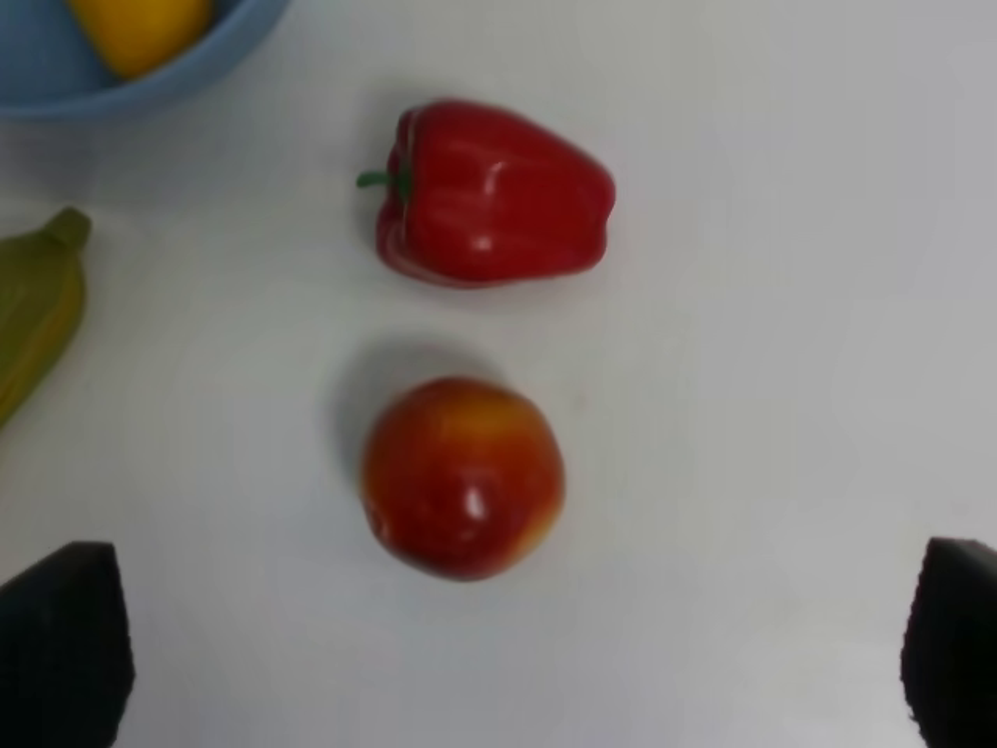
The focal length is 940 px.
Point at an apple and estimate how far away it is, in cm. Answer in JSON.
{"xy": [463, 477], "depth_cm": 31.9}
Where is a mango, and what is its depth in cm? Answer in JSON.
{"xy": [137, 28], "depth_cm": 34.6}
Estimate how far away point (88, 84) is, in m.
0.37
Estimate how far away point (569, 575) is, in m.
0.39
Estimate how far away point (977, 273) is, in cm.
39.0
